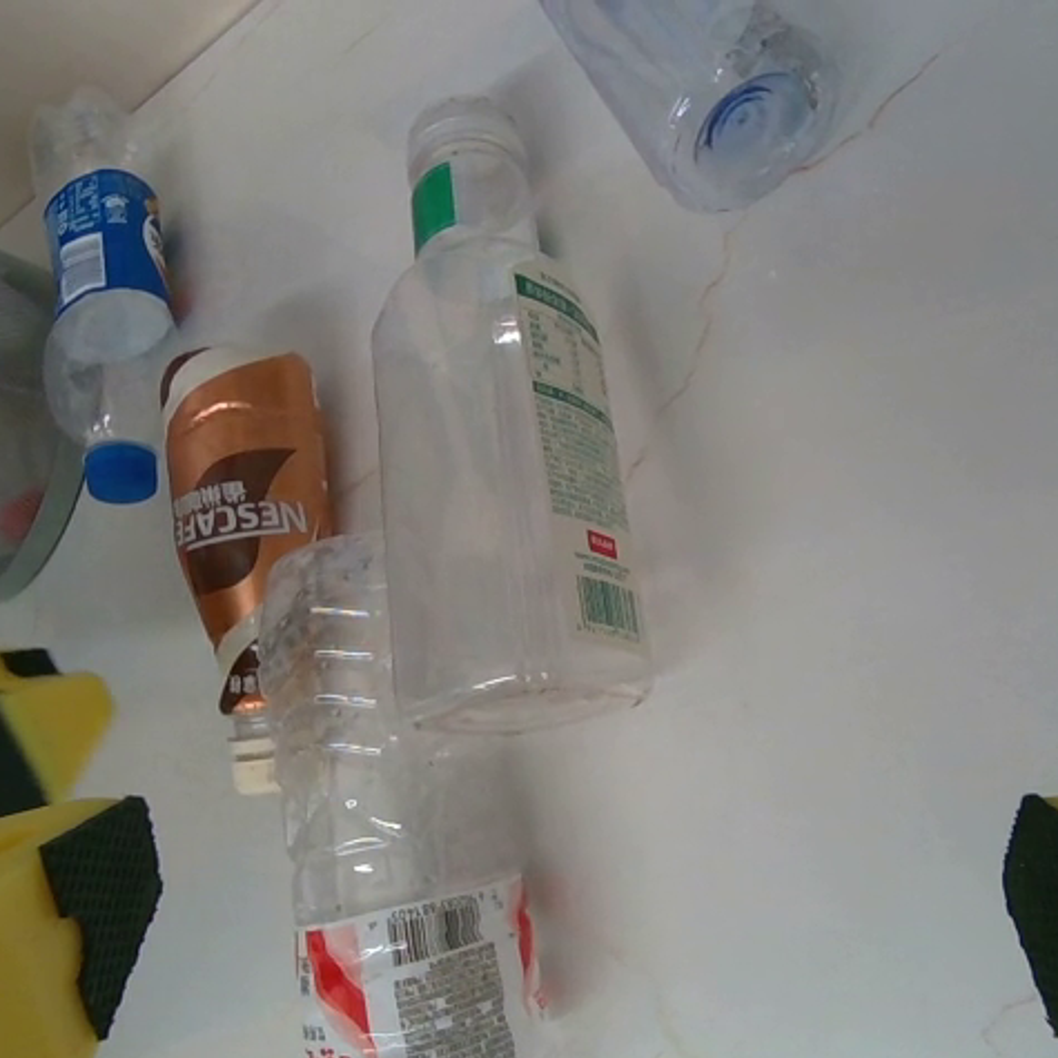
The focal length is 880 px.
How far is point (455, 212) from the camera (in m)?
0.271
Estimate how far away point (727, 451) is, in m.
0.255
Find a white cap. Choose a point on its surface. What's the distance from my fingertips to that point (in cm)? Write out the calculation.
Where the fingertips would meet: at (582, 847), depth ≈ 9.4 cm
White cap: at (255, 769), depth ≈ 31.7 cm
Ahead = object depth - fingertip depth = 31.7 - 9.4 = 22.3 cm
Right of the fingertips ≈ -11.6 cm
Down from the fingertips ≈ 5.2 cm
Total distance = sqrt(ahead^2 + right^2 + down^2) = sqrt(22.3^2 + (-11.6)^2 + 5.2^2) = 25.7 cm
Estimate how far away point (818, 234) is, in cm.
24.8
